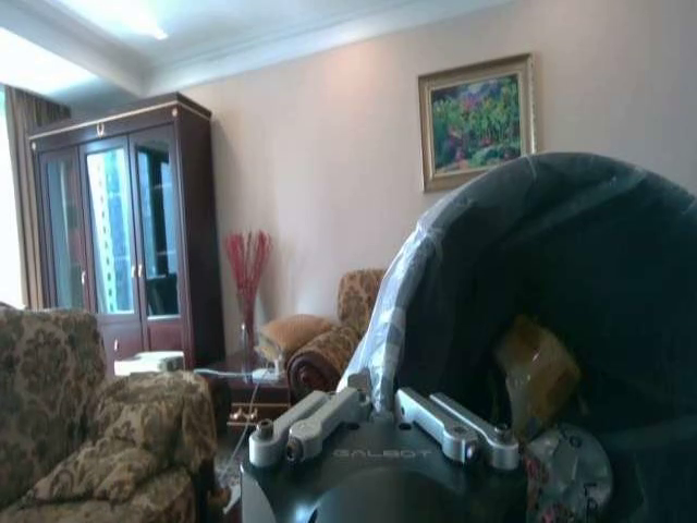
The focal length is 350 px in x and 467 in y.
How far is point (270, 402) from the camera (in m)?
2.067
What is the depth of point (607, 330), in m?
0.258
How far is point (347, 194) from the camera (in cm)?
281.3
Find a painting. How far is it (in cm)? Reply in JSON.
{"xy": [477, 108], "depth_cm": 254.6}
